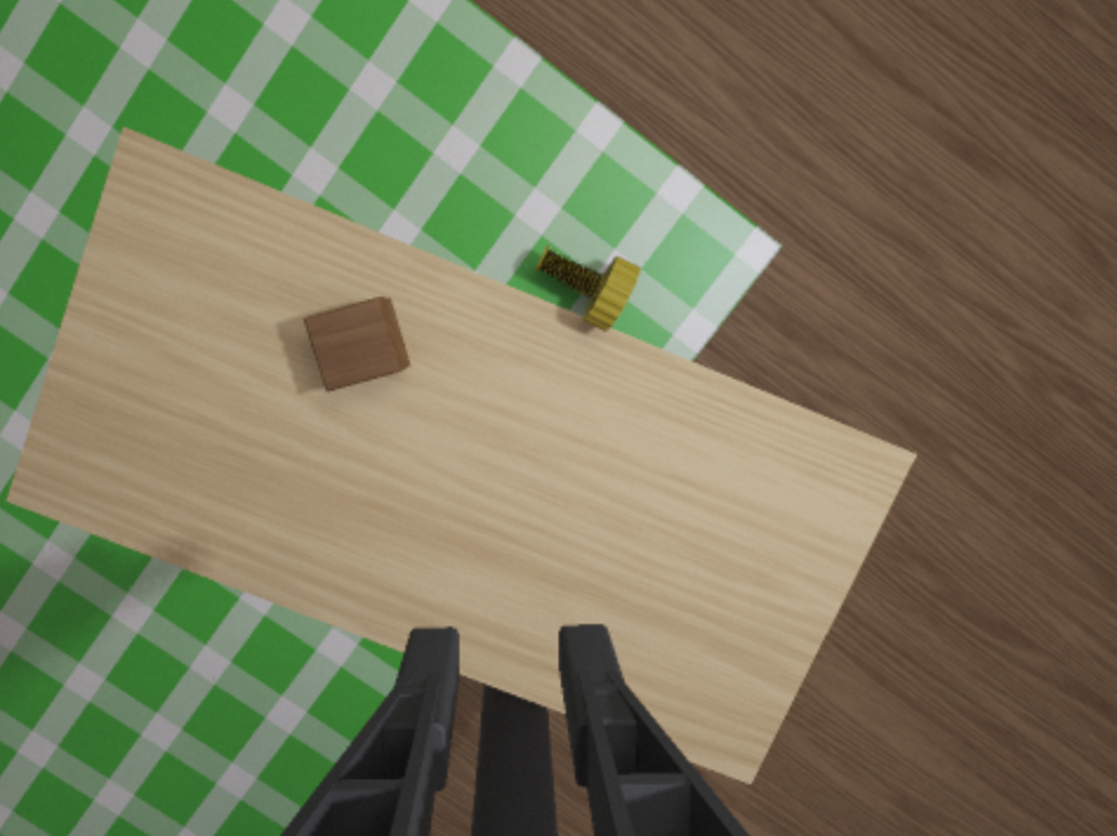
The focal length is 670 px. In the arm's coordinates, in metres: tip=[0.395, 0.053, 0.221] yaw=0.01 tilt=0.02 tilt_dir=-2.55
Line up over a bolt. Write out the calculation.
Bolt: at (597, 286)
Spot straight below the gripper: (513, 426)
Offset right in the picture ≈ 0.045 m
Offset up in the picture ≈ 0.080 m
Picture right, in the arm's axes = (cos(yaw), sin(yaw)) = (cos(0.01), sin(0.01)) = (1.000, 0.010)
Picture up, in the arm's axes = (-sin(yaw), cos(yaw)) = (-0.010, 1.000)
Move = offset right × picture right + offset up × picture up = 0.045 × (1.000, 0.010) + 0.080 × (-0.010, 1.000) = (0.044, 0.080) m
New position = tip + move = (0.395, 0.053) + (0.044, 0.080) = (0.439, 0.133) m
Length of the move = √(0.044² + 0.080²) = 0.091 m
Lined up already (within 0.02 m)? 0.091 ≥ 0.02, so no
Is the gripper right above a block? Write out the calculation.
Block: at (357, 342)
Spot straight below the gripper: (513, 426)
Offset right in the picture ≈ -0.078 m
Offset up in the picture ≈ 0.052 m
Picture right, in the arm's axes = (cos(yaw), sin(yaw)) = (cos(0.01), sin(0.01)) = (1.000, 0.010)
Picture up, in the arm's axes = (-sin(yaw), cos(yaw)) = (-0.010, 1.000)
Move = offset right × picture right + offset up × picture up = -0.078 × (1.000, 0.010) + 0.052 × (-0.010, 1.000) = (-0.079, 0.051) m
New position = tip + move = (0.395, 0.053) + (-0.079, 0.051) = (0.316, 0.104) m
Length of the move = √((-0.079)² + 0.051²) = 0.094 m
Lined up (within 0.02 m)? 0.094 ≥ 0.02, so no
